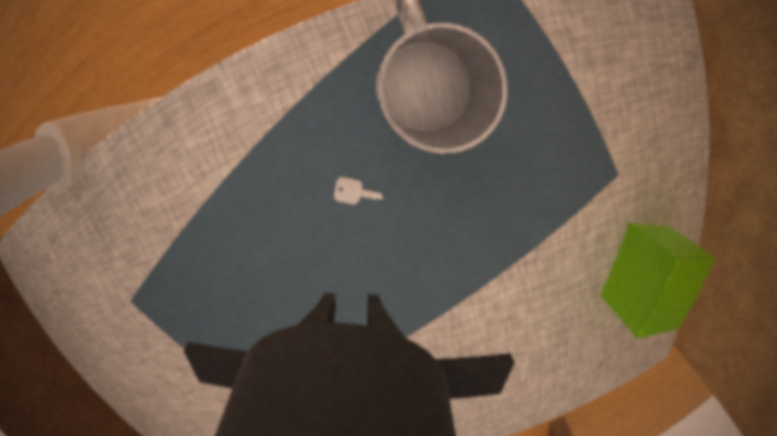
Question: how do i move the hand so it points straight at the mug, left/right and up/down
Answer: Right 64mm and up 94mm

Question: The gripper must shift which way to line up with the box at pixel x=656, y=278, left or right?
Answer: Right

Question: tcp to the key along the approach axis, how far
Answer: 154mm

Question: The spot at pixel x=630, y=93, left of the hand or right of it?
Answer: Right

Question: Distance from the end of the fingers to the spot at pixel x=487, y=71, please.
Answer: 175mm

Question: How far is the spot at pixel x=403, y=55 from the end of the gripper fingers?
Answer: 198mm

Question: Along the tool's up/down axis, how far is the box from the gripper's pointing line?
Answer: Down 70mm

